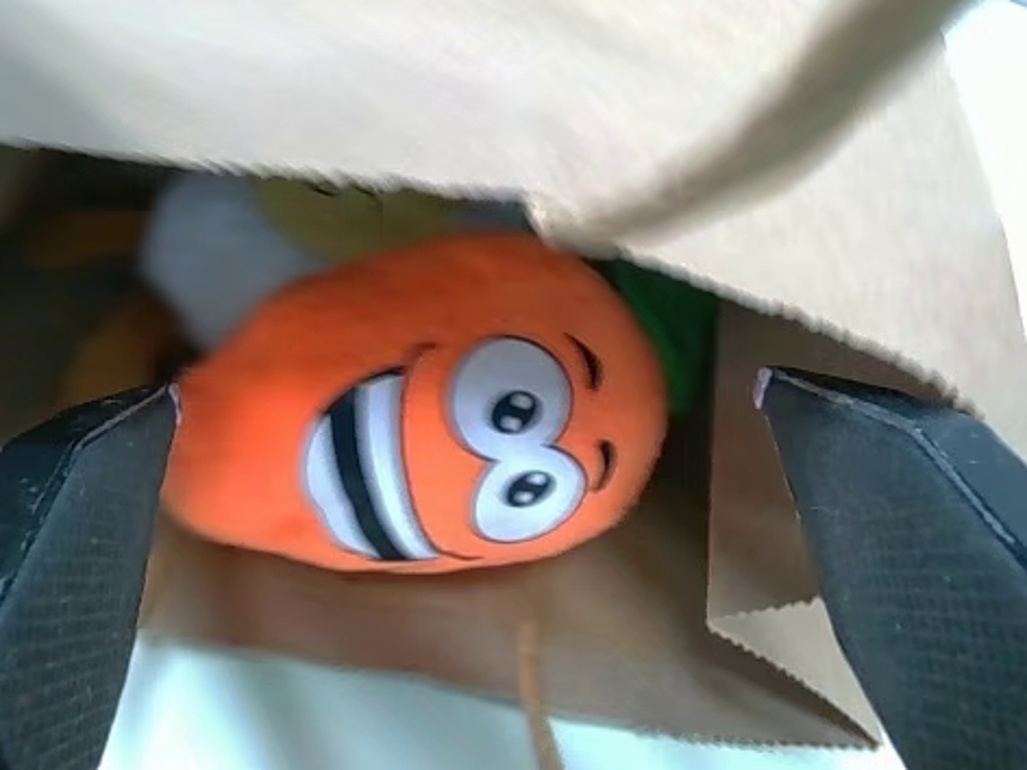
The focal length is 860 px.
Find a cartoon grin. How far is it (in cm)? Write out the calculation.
Pixel: (353, 462)
Edges: (305, 485), (403, 465)
Apparent size = √((403 - 305)² + (485 - 465)²) = 100 px
Actual size ≈ 1.5 cm
Depth = focal length · actual size / apparent size = 860 · 1.5 / 100 = 12.9 cm
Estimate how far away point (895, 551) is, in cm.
7.6
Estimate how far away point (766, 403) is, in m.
0.095
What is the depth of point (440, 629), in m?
0.154
